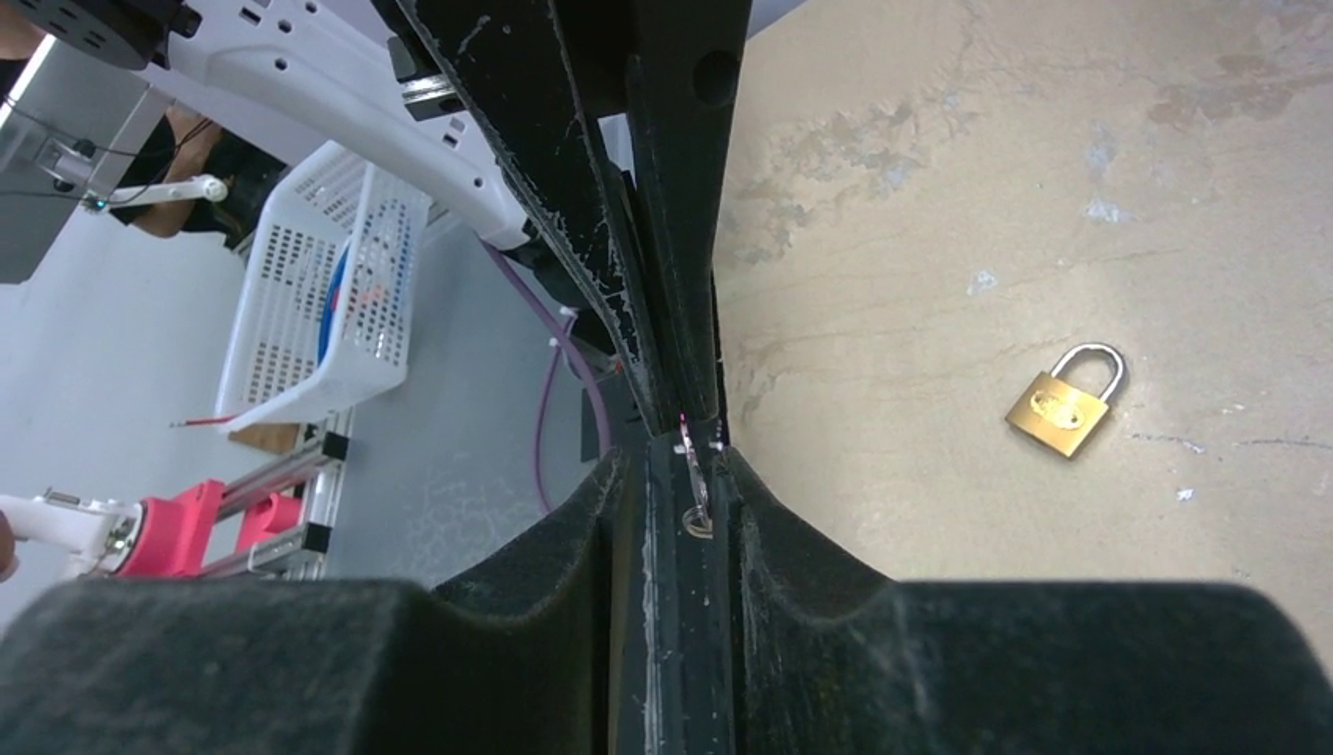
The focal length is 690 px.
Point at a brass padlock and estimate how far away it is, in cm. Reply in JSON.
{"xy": [1057, 412], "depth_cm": 33.2}
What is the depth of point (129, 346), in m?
2.189
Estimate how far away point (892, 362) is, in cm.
41.0
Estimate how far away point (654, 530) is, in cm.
46.7
